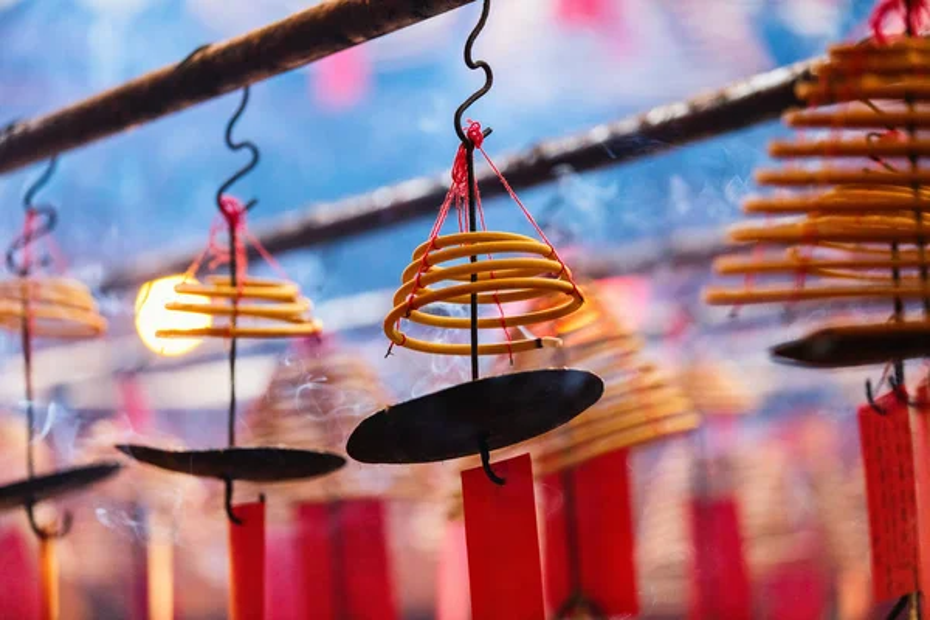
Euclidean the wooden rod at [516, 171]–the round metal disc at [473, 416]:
2.6 ft
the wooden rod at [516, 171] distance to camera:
7.7 ft
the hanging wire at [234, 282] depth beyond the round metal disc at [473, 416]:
1.4 ft
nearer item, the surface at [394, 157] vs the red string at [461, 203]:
the red string at [461, 203]
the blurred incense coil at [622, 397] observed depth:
6.7 ft
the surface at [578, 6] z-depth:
7.9 ft
